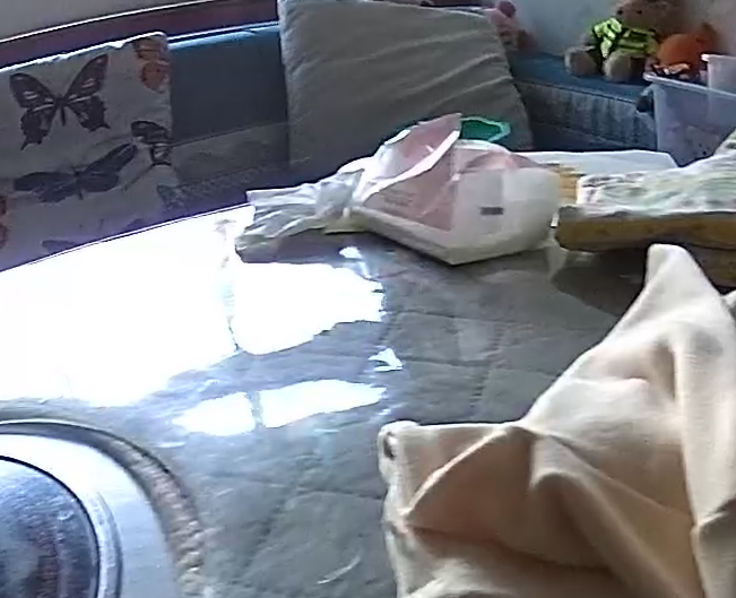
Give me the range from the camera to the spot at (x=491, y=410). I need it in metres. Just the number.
0.339

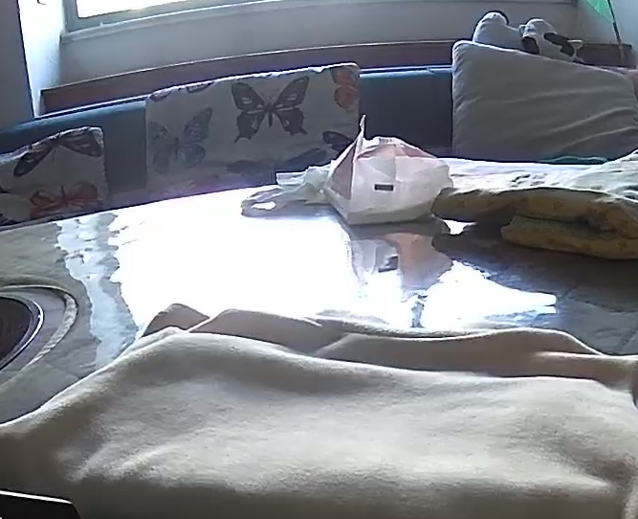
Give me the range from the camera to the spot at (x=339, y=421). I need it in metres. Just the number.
0.244

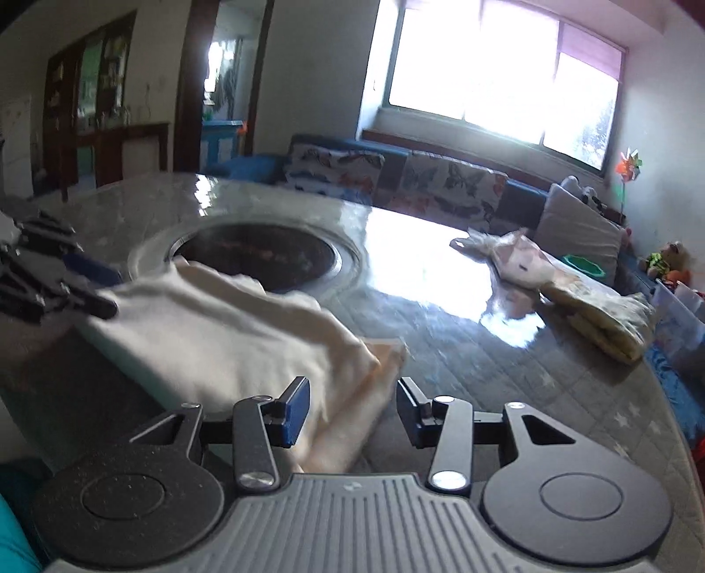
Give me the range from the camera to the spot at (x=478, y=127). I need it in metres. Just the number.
2.230

